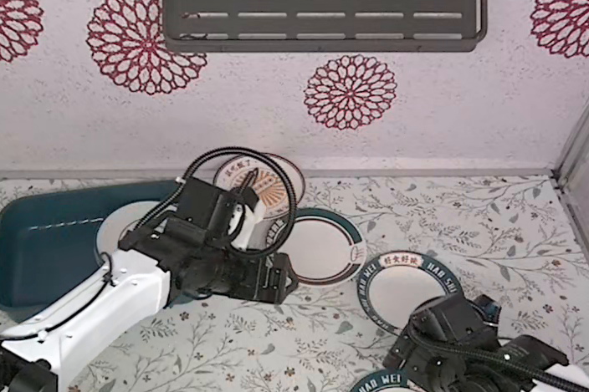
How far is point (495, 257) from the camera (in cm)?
111.8
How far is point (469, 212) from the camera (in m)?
1.186
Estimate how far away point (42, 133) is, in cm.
120.3
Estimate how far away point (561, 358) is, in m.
0.591
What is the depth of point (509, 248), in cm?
113.7
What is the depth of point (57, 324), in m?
0.524
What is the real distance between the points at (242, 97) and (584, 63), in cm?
61.4
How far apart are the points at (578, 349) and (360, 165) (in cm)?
53.0
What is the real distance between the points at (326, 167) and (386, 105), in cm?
17.5
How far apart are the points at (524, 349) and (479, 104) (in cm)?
68.7
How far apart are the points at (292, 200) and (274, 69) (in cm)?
46.5
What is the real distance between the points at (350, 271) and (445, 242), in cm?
20.2
